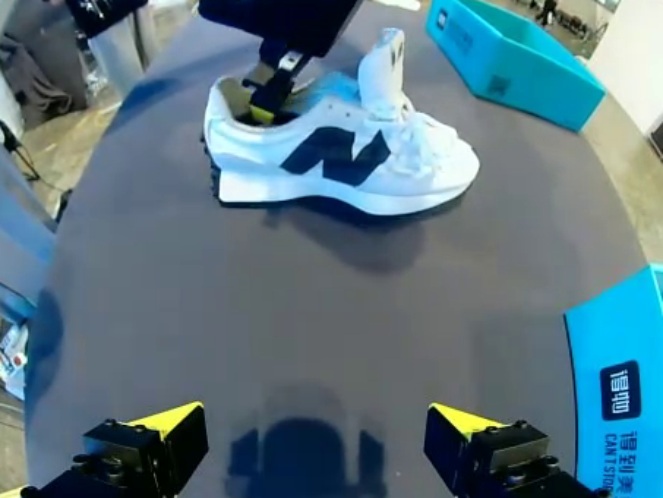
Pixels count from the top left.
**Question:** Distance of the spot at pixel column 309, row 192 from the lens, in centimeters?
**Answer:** 30.6 centimeters, roughly.

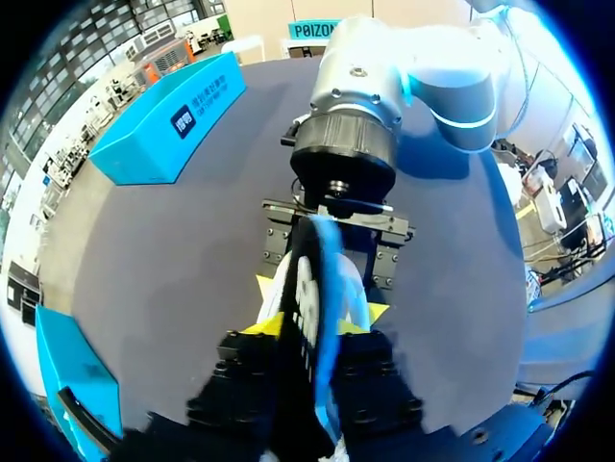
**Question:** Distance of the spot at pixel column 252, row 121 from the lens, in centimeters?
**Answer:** 36.8 centimeters, roughly.

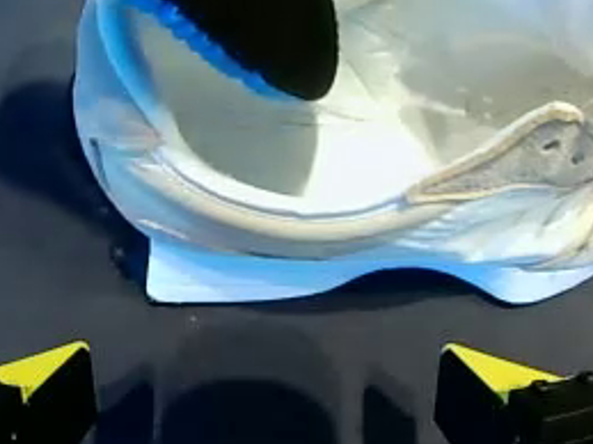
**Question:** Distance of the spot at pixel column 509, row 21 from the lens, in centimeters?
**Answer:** 13.6 centimeters, roughly.

